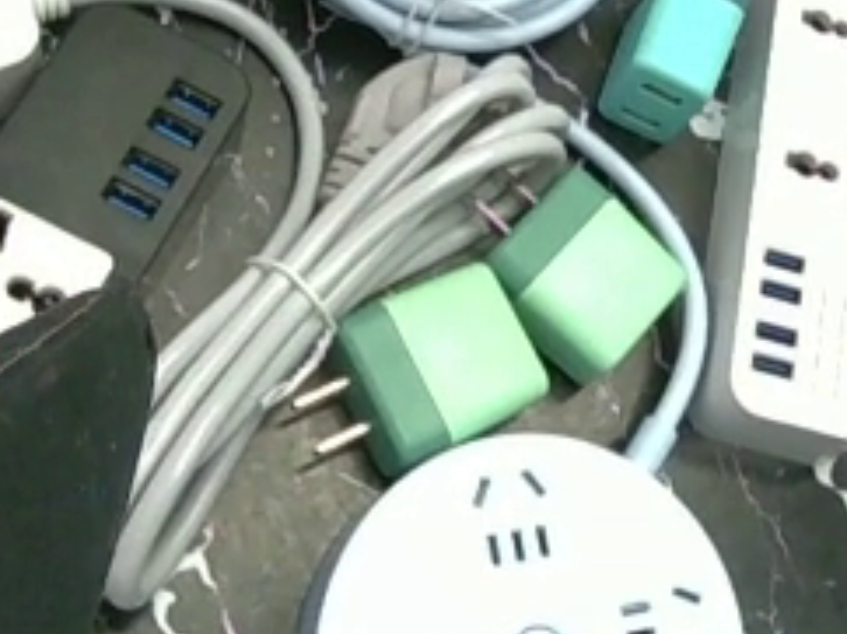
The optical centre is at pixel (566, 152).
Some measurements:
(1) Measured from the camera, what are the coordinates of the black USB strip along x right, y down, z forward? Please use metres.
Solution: -0.112, -0.003, 0.339
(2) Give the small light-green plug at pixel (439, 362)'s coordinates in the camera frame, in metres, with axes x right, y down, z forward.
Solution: -0.032, 0.053, 0.348
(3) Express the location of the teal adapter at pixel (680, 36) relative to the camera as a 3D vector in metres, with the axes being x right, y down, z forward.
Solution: 0.033, -0.033, 0.392
